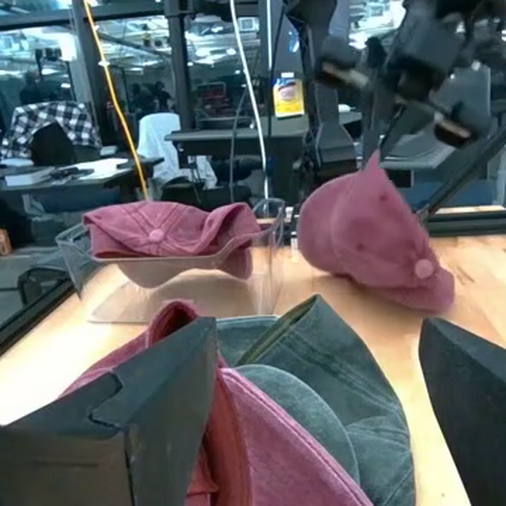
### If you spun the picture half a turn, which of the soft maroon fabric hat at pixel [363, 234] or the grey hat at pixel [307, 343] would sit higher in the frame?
the grey hat

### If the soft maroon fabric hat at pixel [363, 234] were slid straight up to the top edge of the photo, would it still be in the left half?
no

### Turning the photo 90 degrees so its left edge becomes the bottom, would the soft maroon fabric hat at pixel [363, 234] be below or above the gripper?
above

